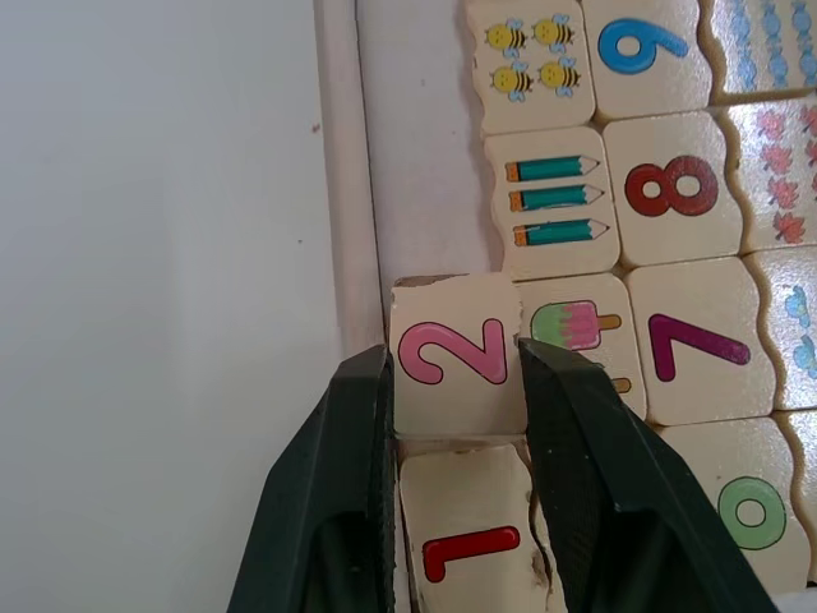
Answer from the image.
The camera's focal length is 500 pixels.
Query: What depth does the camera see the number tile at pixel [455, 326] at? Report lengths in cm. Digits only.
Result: 10.0
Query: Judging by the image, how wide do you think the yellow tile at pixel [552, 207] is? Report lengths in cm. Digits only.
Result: 2.8
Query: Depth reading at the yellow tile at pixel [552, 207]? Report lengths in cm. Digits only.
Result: 11.6
